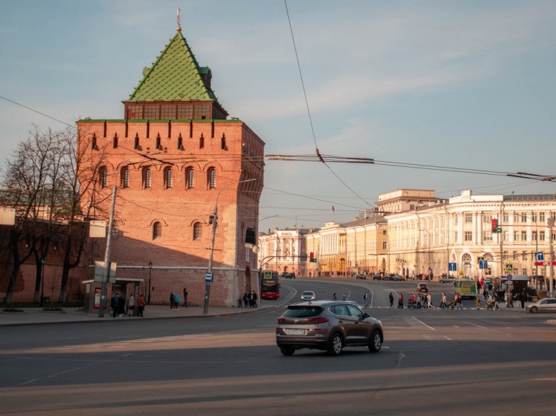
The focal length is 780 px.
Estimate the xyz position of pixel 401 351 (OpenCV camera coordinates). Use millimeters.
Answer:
(3554, 4162, 22583)

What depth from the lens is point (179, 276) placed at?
65.4 meters

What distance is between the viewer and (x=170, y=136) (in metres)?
65.8

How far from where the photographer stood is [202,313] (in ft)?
173

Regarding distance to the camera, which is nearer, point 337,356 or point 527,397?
point 527,397

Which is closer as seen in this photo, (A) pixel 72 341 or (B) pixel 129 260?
(A) pixel 72 341

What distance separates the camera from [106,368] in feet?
57.0

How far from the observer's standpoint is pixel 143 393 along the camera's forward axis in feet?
43.4

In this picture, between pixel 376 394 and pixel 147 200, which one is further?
pixel 147 200

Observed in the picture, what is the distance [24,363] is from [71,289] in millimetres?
48172

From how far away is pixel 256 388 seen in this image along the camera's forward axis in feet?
45.7

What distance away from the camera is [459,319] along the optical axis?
49593 millimetres

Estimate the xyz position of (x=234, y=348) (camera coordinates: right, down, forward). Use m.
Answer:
(-1.32, 4.25, 23.78)

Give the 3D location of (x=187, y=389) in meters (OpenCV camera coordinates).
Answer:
(-1.58, 3.18, 13.76)

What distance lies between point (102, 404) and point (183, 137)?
5475 cm

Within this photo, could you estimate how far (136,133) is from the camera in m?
66.2

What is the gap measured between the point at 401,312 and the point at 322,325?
42.1 metres

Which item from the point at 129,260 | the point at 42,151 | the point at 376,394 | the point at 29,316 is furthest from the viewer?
the point at 129,260

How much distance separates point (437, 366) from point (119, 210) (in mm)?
51212

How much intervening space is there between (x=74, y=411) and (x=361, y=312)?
12.8 meters

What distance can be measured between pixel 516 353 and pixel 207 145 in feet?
151

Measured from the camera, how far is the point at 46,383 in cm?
1461

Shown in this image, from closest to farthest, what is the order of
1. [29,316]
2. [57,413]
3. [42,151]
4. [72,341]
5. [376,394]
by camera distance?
[57,413] → [376,394] → [72,341] → [29,316] → [42,151]
